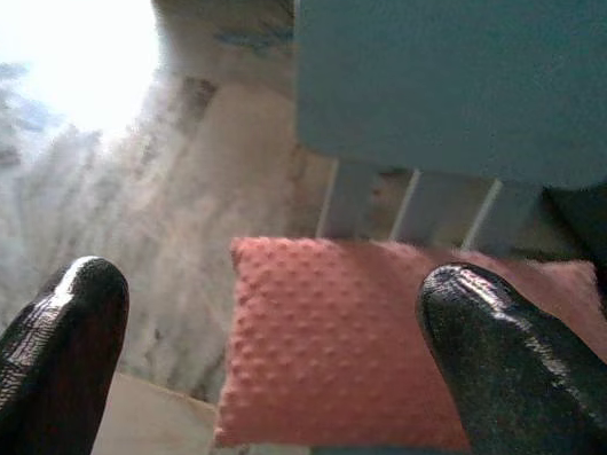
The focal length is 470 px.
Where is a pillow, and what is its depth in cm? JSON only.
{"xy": [332, 346], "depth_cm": 47.7}
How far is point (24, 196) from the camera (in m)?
1.065
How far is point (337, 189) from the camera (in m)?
0.543
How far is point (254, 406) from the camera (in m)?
0.467
